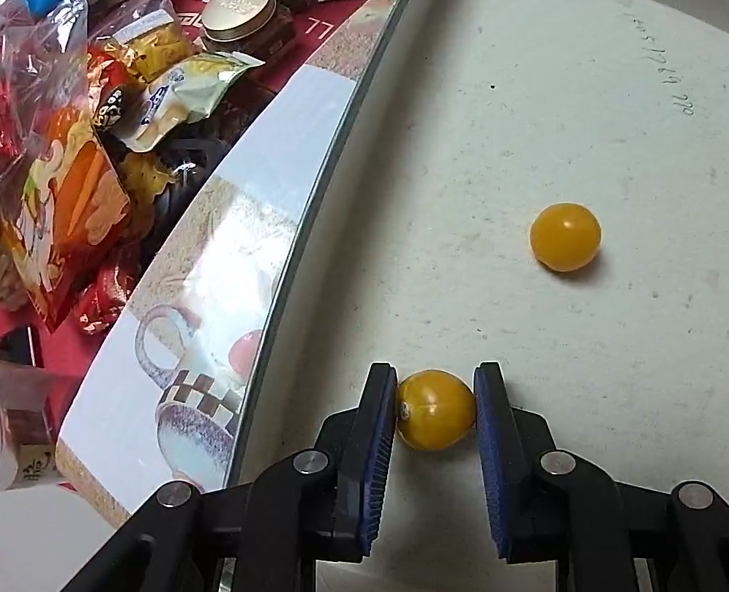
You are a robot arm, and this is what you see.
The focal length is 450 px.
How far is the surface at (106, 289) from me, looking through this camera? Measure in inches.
11.7
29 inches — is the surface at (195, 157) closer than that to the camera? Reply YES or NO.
YES
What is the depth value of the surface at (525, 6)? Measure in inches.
6.5
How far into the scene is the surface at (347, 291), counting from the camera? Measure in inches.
5.7
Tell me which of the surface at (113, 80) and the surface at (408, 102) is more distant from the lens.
surface at (113, 80)
